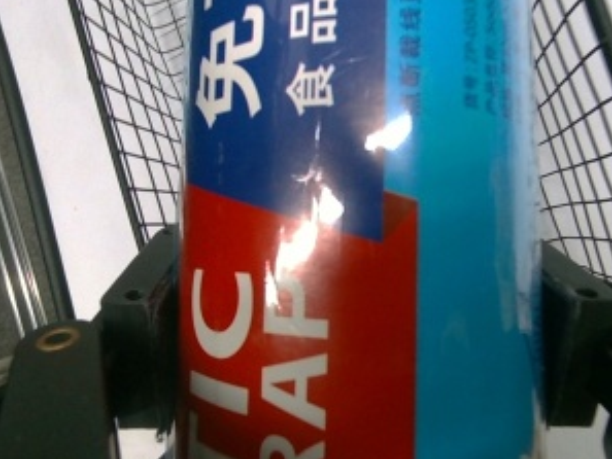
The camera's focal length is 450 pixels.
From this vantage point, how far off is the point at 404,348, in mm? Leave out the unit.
58
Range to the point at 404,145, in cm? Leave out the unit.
5.7
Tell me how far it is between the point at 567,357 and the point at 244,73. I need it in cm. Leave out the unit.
6.8
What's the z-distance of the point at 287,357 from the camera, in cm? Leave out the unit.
6.0
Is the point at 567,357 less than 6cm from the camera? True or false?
false
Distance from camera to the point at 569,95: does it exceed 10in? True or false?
false
